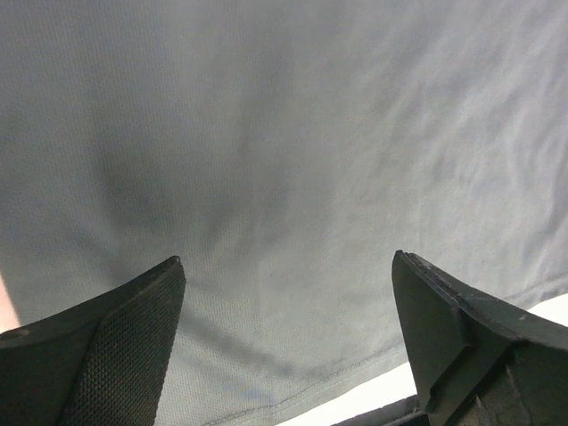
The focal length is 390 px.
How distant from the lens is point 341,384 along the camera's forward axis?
9.25 inches

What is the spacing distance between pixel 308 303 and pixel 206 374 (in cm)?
6.2

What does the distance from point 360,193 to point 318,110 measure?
5.0 cm

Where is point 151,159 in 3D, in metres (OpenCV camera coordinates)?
(-0.052, -0.021, 0.153)

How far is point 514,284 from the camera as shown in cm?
29.0

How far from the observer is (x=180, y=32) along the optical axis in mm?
145

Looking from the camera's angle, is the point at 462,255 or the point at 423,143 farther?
the point at 462,255

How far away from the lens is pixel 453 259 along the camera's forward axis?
0.819 ft

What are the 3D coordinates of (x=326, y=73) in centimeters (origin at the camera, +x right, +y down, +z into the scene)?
(2.0, -6.4, 17.5)

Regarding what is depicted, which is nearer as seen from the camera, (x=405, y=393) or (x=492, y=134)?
(x=492, y=134)

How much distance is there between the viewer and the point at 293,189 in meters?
0.18

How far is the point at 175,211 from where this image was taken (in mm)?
161

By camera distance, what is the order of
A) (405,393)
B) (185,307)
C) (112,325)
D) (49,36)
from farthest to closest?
1. (405,393)
2. (185,307)
3. (49,36)
4. (112,325)

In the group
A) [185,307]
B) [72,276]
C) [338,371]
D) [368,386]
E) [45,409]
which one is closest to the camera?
[45,409]

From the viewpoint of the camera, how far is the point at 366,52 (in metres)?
0.18

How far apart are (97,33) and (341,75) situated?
0.333ft

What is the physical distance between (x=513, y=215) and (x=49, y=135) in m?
0.28

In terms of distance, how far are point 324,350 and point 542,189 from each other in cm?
19.8

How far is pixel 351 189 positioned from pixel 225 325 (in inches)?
3.63

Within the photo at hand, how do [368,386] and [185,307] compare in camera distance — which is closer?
[185,307]

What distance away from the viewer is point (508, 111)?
0.772 feet

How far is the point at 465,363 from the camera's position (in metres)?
0.09

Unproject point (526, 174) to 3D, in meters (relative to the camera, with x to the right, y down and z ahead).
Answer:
(0.167, -0.027, 0.260)
